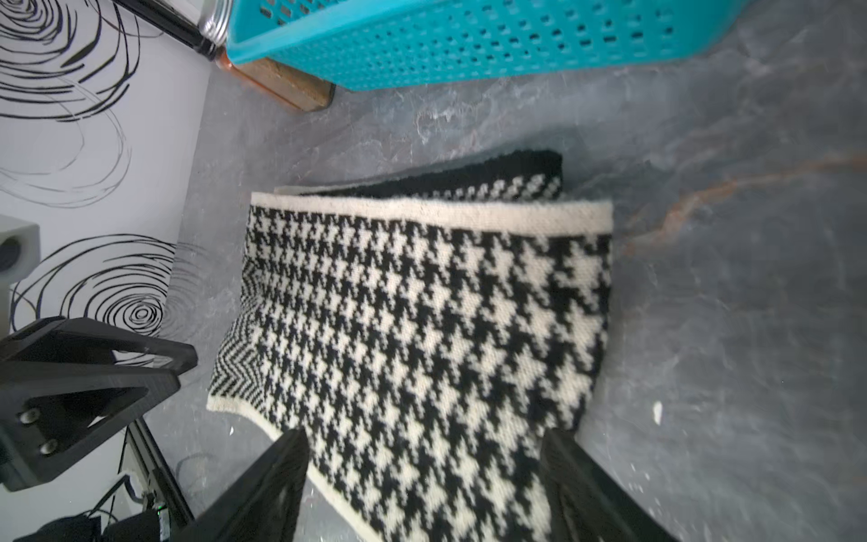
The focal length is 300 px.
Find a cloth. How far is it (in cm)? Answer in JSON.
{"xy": [417, 335], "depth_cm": 20.6}
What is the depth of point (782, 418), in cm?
11.9
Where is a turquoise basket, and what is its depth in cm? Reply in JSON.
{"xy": [368, 44], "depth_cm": 18.8}
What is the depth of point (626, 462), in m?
0.146
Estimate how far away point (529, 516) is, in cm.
15.4
